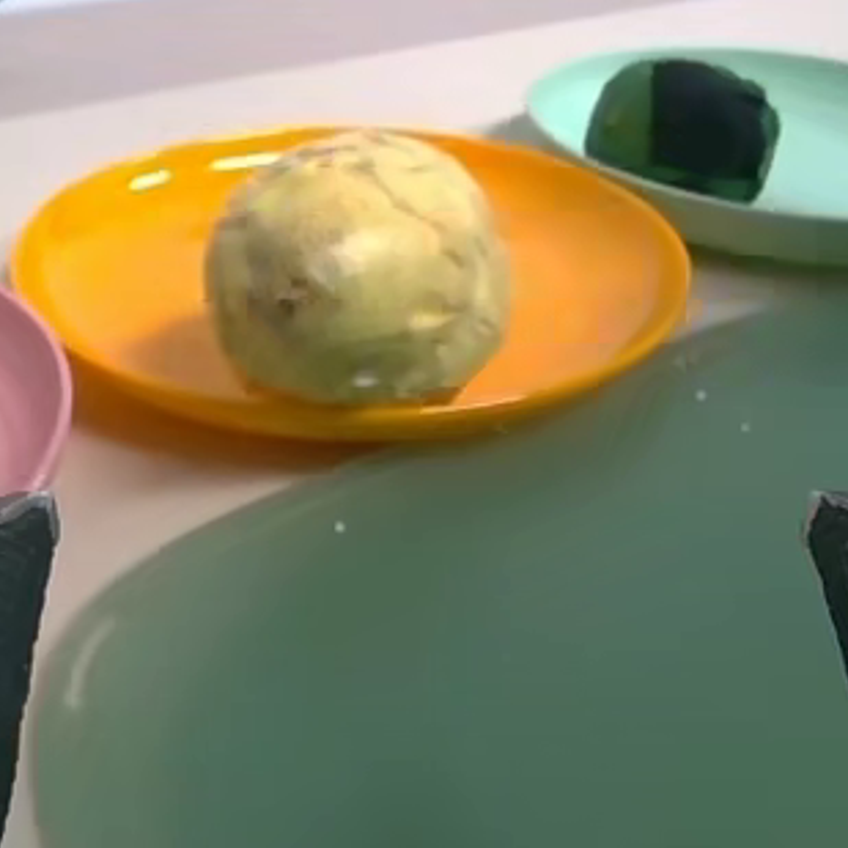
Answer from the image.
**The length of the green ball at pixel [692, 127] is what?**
0.062 m

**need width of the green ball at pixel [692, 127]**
0.041 m

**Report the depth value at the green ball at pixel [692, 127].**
0.358 m

